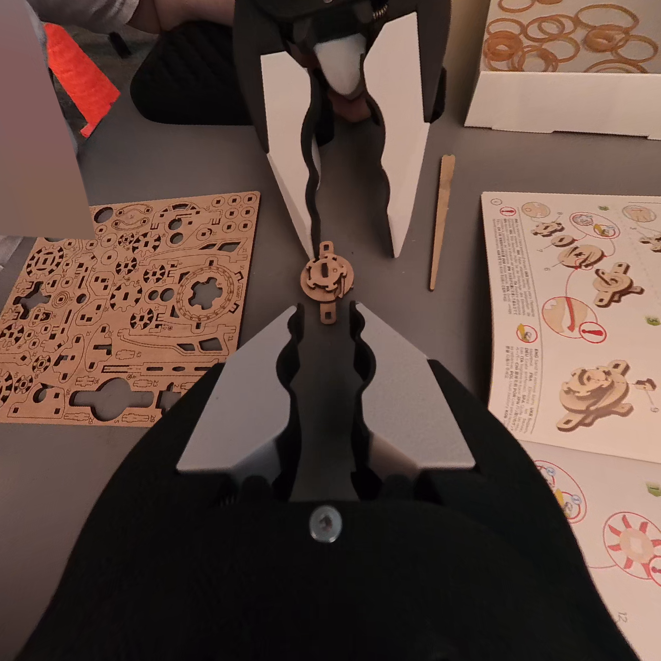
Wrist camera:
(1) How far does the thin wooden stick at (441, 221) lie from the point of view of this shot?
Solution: 17.3 cm
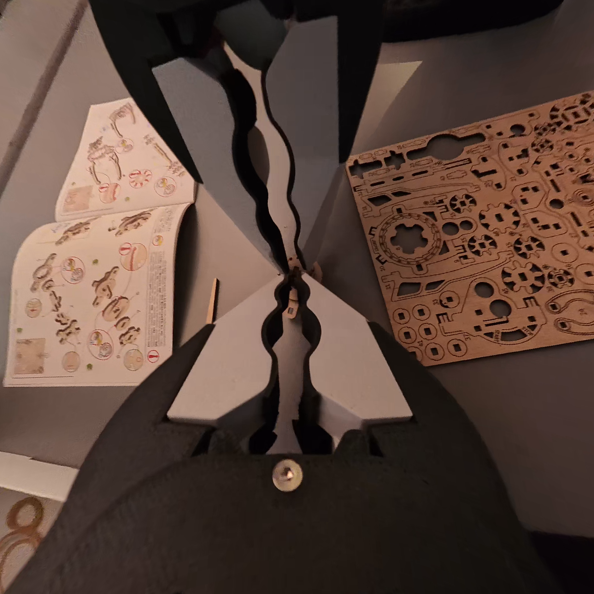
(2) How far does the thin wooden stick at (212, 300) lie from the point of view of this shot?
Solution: 18.4 cm
